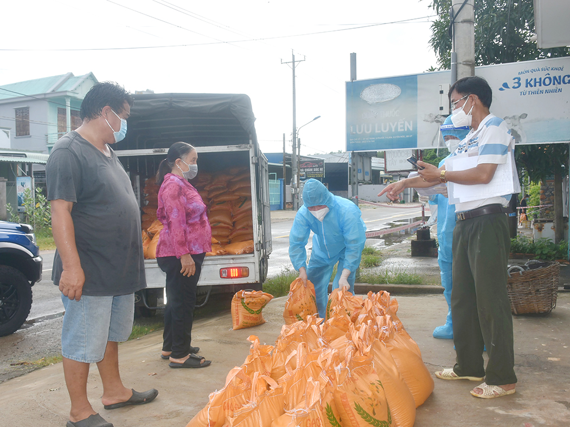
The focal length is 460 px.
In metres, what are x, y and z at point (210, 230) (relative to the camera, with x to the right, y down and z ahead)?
(-0.61, 0.14, 3.76)

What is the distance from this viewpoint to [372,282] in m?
6.77

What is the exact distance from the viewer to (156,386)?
314cm

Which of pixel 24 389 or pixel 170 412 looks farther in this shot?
pixel 24 389

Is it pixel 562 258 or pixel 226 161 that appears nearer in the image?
pixel 226 161

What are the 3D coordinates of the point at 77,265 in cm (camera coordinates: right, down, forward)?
(-107, 27, 236)

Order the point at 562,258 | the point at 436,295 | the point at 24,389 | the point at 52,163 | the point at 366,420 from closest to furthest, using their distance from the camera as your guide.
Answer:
the point at 366,420 → the point at 52,163 → the point at 24,389 → the point at 436,295 → the point at 562,258

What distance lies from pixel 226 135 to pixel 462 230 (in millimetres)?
4149

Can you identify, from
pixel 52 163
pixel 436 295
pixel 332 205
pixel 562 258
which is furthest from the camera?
pixel 562 258

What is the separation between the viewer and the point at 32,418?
8.78 ft

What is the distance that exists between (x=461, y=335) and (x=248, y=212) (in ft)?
12.1

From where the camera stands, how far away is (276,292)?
21.7ft

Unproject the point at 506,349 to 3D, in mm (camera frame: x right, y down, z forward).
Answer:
(1272, 781, 2655)

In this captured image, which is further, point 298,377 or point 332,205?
point 332,205

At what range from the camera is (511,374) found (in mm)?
2688

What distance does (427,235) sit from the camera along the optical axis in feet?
33.5

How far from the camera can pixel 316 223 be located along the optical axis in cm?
447

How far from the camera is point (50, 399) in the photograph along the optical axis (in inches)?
117

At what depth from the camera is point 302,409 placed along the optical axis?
177 centimetres

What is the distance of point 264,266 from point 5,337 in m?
3.07

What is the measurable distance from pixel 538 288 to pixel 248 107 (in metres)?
3.50

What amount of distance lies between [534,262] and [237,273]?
3133 millimetres

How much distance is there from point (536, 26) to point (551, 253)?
15.0ft
